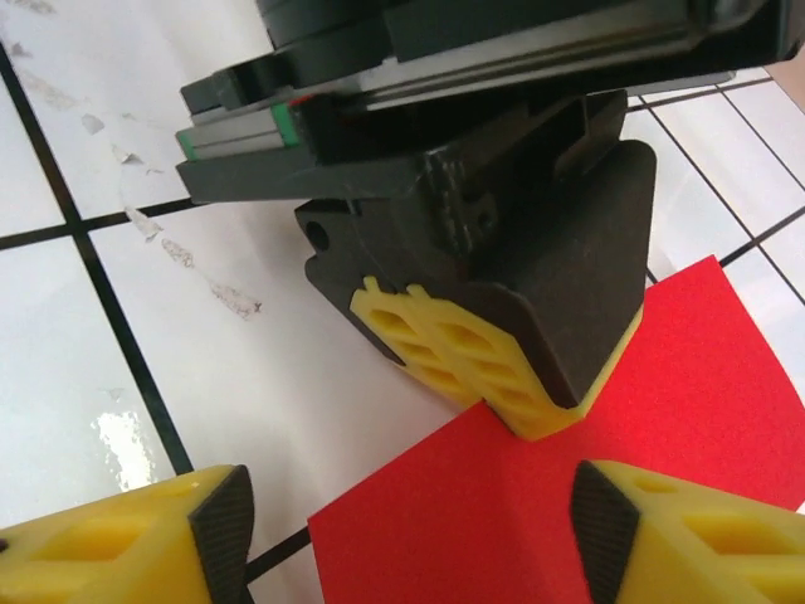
- Horizontal and vertical move so the jaws point at the red paper sheet located at column 462, row 521? Answer in a sentence.
- Move 1.2cm right and 2.8cm down to align with the red paper sheet located at column 462, row 521.
- how much further does the gripper need to advance to be level with the red paper sheet located at column 462, row 521
Tell me briefly.
- 1.6cm along the approach axis.
